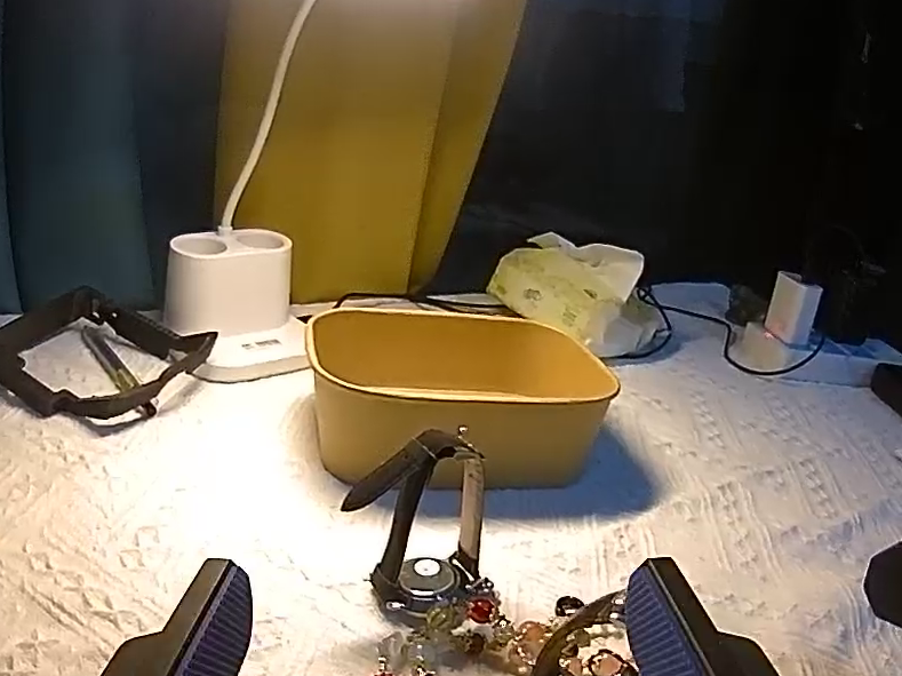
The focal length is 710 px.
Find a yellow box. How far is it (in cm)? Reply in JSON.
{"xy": [519, 359], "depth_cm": 45.0}
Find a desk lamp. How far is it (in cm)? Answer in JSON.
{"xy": [228, 276], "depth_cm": 44.7}
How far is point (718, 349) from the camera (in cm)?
62.4
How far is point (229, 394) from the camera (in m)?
0.414
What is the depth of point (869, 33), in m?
0.921
